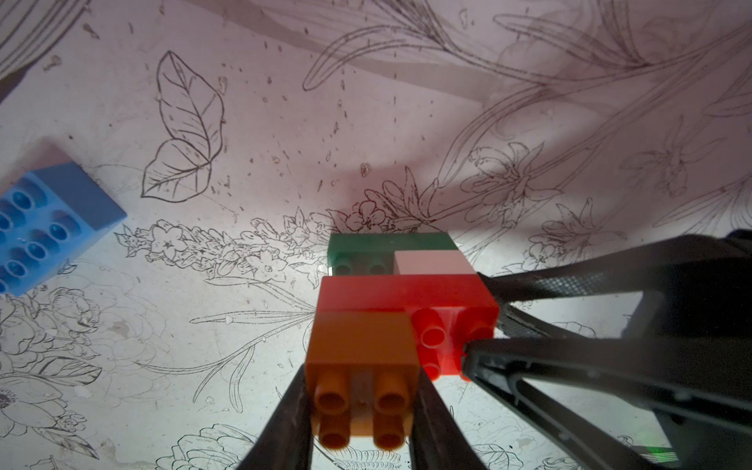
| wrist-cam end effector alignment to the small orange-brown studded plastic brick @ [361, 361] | left by 1mm; up by 26mm |
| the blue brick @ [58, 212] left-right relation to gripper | left |
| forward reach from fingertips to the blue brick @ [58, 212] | 41mm |
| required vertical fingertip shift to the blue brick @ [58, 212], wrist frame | up by 44mm |
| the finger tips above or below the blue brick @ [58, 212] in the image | below |
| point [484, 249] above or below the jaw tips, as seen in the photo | above |
